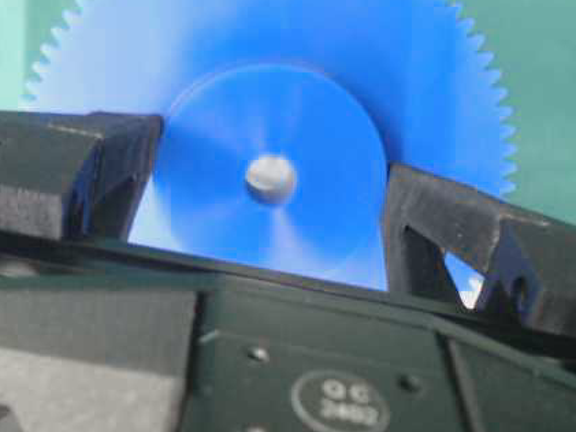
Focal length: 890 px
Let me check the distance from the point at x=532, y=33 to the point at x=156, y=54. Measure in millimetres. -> Approximately 154 millimeters.
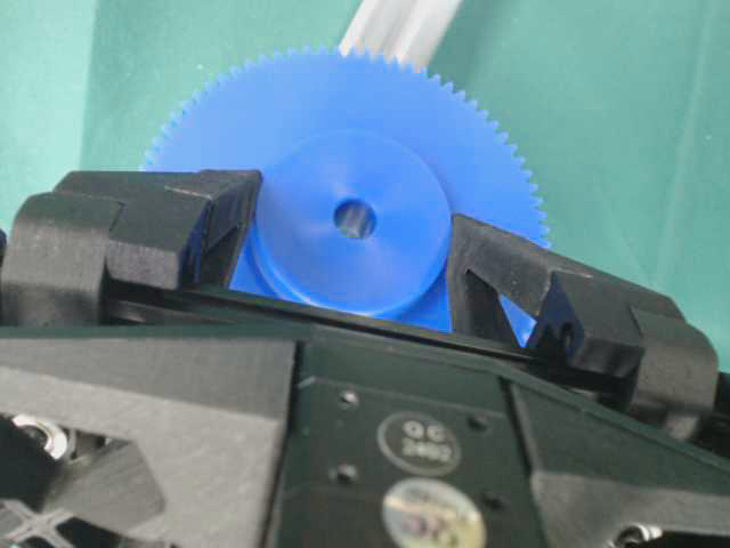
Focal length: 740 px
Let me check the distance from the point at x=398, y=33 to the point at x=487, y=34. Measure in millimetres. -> Approximately 32 millimeters.
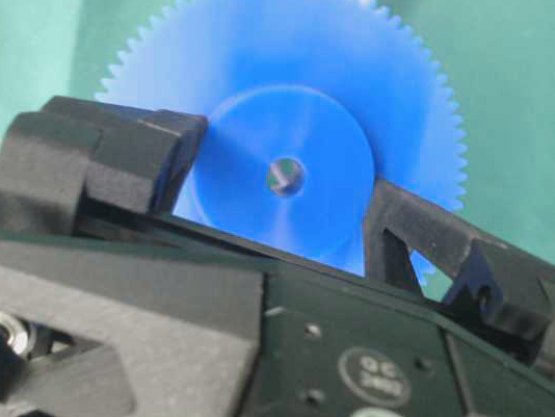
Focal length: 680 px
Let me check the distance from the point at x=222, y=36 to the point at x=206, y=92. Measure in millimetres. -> Approximately 14 millimeters.
